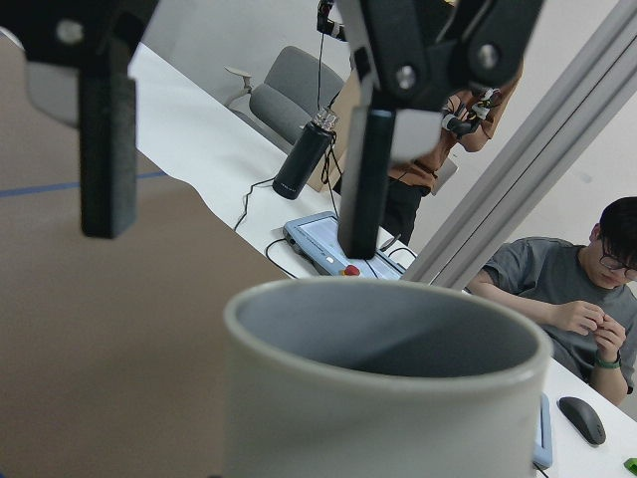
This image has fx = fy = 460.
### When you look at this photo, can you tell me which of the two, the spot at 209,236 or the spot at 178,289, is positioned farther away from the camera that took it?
spot at 209,236

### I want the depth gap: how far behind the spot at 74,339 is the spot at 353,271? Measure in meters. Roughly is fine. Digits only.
0.49

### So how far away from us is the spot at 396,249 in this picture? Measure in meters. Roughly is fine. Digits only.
1.19

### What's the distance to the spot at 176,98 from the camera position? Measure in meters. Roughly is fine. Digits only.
1.27

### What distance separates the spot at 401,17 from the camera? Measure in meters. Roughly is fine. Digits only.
0.11

